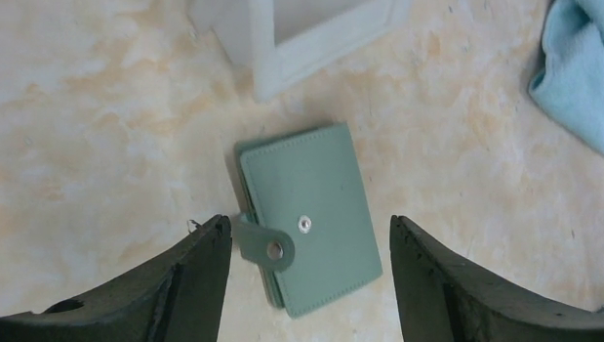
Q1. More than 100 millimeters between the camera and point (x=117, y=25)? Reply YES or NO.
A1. YES

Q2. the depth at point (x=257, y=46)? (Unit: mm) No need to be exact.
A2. 200 millimeters

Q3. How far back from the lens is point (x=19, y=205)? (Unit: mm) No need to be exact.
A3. 202 millimeters

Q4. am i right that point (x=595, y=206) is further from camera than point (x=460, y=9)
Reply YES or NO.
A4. YES

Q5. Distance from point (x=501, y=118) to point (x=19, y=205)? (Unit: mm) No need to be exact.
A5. 354 millimeters

